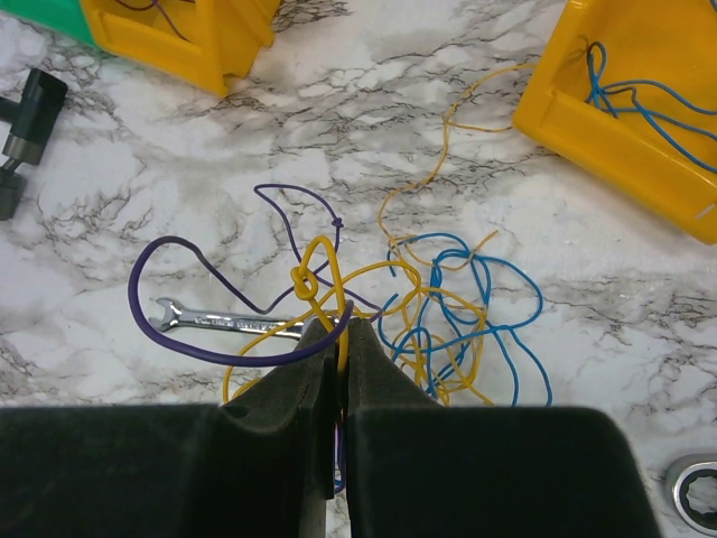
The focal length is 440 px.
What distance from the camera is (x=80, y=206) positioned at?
35.5 centimetres

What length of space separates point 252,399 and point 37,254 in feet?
1.241

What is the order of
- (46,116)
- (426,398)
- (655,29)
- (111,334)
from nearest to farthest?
(426,398) < (655,29) < (111,334) < (46,116)

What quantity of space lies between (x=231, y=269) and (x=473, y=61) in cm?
21.5

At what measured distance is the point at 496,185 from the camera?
0.270m

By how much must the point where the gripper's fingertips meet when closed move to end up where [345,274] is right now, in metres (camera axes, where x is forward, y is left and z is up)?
(0.140, 0.004, 0.018)

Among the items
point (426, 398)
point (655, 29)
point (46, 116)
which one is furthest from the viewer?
point (46, 116)

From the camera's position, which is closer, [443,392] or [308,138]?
[443,392]

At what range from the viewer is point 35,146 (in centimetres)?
36.2

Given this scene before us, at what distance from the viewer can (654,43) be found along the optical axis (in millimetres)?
251

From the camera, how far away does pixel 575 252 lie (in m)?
0.254

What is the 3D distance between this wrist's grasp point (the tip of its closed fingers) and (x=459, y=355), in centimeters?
13.5

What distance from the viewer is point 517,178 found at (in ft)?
0.876

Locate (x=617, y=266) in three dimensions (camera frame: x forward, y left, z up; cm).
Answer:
(24.7, -14.5, 0.3)

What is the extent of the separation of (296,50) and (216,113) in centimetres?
7.5

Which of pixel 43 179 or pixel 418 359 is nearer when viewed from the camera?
pixel 418 359

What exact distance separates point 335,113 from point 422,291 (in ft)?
0.451

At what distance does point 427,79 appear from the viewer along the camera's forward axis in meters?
0.289

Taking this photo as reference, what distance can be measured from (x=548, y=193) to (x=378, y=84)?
0.134 m

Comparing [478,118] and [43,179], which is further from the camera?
[43,179]

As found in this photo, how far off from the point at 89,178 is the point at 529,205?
338 mm

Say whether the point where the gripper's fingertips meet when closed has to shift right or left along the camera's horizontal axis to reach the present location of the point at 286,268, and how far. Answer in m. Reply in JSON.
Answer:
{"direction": "left", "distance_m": 0.045}

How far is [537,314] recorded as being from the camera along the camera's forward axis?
255mm

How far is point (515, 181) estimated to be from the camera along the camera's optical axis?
267mm

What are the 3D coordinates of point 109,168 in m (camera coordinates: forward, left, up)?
(0.352, 0.203, 0.083)

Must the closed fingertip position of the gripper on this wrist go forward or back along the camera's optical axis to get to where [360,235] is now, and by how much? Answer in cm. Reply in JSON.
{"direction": "forward", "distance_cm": 14.0}

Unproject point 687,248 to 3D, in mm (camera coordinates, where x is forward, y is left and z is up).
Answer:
(239, -179, 13)
